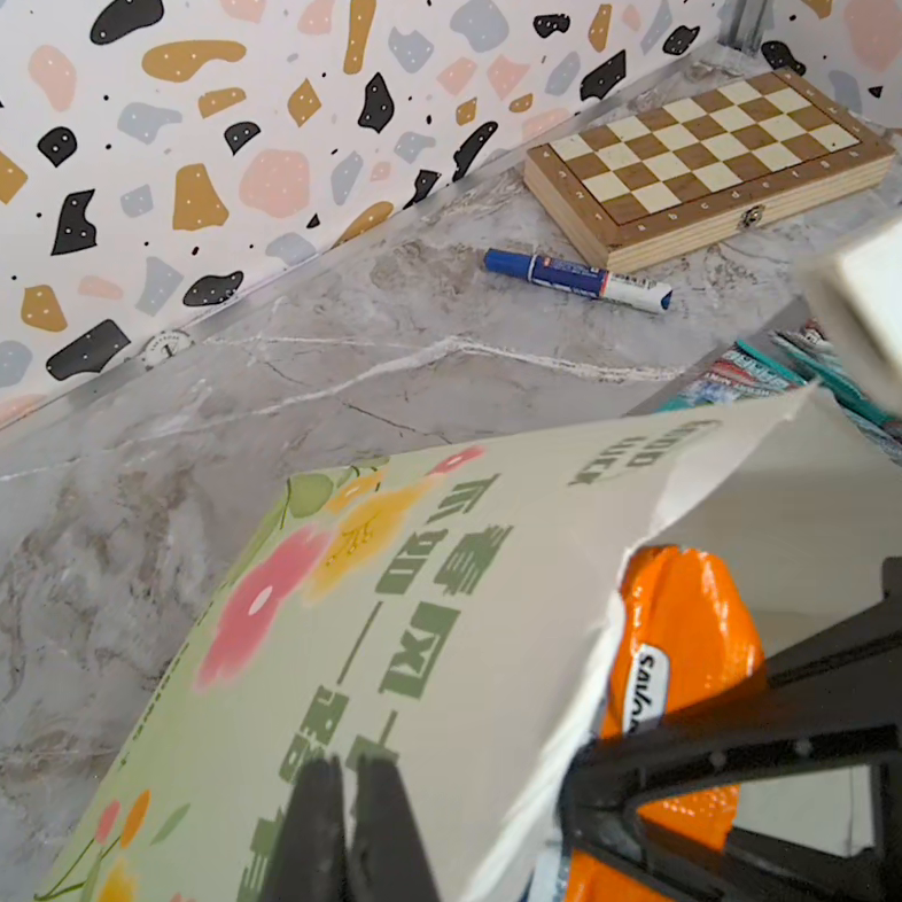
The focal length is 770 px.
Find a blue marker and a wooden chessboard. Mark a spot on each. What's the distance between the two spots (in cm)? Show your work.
Blue marker: at (546, 270), depth ≈ 54.5 cm
Wooden chessboard: at (653, 184), depth ≈ 56.6 cm
Gap across the image ≈ 10.4 cm
Depth gap = 56.6 − 54.5 = 2.1 cm
Straight-line distance = √(gap across the image² + depth gap²) = √(10.4² + 2.1²) = 10.6 cm
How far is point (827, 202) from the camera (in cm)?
58.1
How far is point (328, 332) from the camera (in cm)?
54.6
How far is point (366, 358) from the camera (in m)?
0.53
